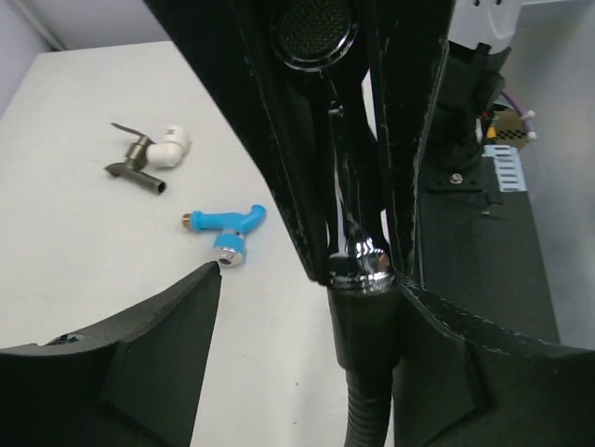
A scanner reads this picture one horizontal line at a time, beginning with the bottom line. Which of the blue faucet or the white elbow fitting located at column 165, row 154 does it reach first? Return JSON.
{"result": "the blue faucet"}
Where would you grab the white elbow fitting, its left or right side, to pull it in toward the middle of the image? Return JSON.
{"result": "right"}
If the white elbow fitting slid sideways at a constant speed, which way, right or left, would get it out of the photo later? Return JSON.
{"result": "right"}
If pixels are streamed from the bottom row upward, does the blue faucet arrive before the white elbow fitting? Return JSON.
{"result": "yes"}
